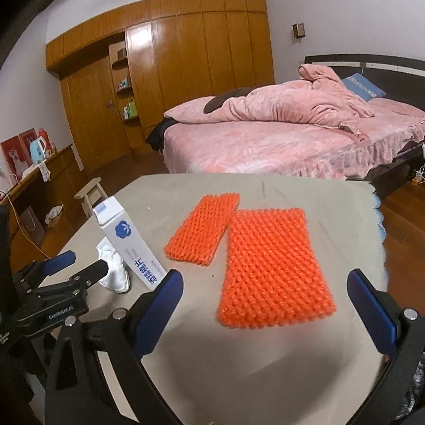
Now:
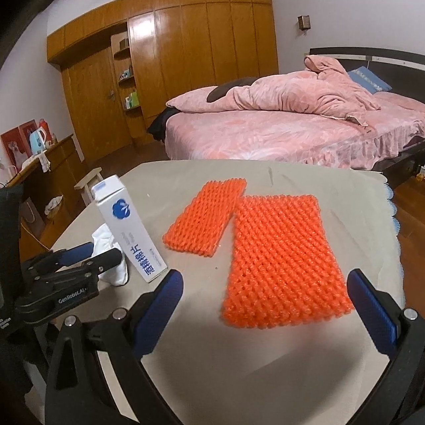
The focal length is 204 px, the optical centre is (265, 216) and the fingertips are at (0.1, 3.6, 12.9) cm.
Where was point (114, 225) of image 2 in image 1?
[117, 244]
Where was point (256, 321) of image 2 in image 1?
[247, 321]
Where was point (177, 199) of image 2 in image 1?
[176, 212]
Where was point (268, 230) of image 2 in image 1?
[259, 241]
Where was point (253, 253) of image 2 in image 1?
[245, 262]
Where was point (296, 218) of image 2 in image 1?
[284, 230]
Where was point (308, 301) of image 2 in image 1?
[292, 304]
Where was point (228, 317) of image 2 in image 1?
[223, 318]
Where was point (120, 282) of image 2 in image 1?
[122, 290]
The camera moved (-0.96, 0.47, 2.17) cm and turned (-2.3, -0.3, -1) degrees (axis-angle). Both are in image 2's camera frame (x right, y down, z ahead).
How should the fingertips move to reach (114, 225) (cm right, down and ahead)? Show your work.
Match in image 1: (117, 244)
Lens distortion: too large to triangulate
Depth by eye ≈ 13.5 cm
Right of the camera ≈ -12.7 cm
Down from the camera ≈ 0.8 cm
From the fingertips = (right, down, depth) - fingertips = (-12.7, 0.8, 13.5) - (0.1, 3.6, 12.9) = (-12.8, -2.8, 0.6) cm
Between the fingers? no
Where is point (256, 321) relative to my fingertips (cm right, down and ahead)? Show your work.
Match in image 1: (247, 321)
Lens distortion: too large to triangulate
Depth by eye ≈ 14.0 cm
Right of the camera ≈ -0.7 cm
Down from the camera ≈ 8.0 cm
From the fingertips = (right, down, depth) - fingertips = (-0.7, 8.0, 14.0) - (0.1, 3.6, 12.9) = (-0.8, 4.4, 1.1) cm
Between the fingers? no
